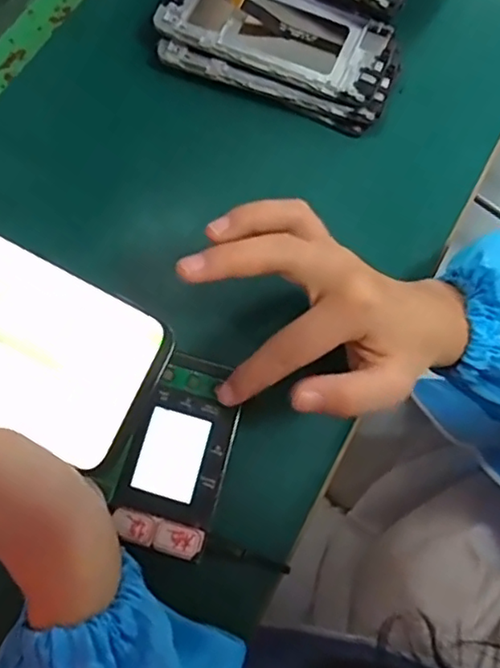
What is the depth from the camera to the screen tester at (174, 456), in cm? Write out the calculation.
Edge pixels: (204, 361), (144, 550)
True span across the view ≈ 10.1 cm
Span in pixels = √((204 − 144)² + (550 − 361)²) = 198 px
Focal length ≈ 600 px
Distance from the camera = focal length × true span / span in pixels = 600 × 10.1 / 198 = 30.6 cm
